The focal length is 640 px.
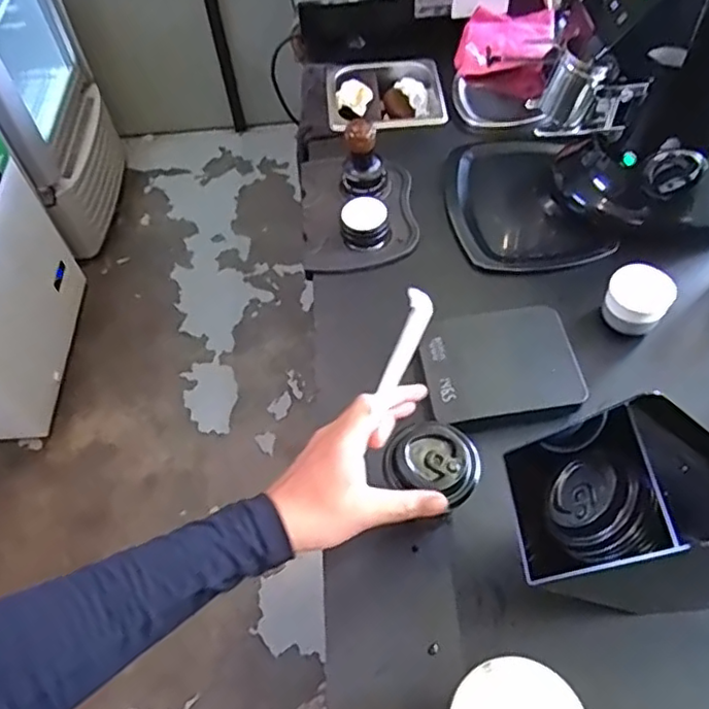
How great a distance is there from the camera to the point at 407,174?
0.888 metres

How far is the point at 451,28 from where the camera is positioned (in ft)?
3.467

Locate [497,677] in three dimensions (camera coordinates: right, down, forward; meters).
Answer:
(0.098, 0.221, 0.436)

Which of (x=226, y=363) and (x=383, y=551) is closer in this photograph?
(x=383, y=551)

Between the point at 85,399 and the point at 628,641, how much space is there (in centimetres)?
163.7

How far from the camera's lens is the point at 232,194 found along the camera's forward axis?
2.348 m

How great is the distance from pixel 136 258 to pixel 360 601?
186.1 centimetres

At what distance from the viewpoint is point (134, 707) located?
1.365m

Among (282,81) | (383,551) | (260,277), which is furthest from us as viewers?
(260,277)

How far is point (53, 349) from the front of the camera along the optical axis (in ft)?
6.407

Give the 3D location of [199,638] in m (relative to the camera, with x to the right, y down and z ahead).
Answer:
(-0.352, 0.645, 1.448)

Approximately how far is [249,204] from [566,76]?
1715 millimetres

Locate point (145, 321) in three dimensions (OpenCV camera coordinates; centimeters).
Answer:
(-65.4, -10.5, 199.7)

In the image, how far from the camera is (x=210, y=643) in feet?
4.729

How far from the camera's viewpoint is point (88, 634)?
15.66 inches

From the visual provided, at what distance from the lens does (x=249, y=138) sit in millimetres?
2462

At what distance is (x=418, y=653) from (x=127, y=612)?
266 millimetres

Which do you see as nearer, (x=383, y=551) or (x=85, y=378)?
(x=383, y=551)

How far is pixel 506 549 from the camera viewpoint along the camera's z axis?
602 mm

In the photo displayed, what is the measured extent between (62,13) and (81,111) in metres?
0.296

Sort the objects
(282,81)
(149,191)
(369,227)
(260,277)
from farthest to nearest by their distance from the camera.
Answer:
1. (149,191)
2. (260,277)
3. (282,81)
4. (369,227)

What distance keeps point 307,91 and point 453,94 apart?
0.234 m

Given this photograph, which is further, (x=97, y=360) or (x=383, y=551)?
(x=97, y=360)
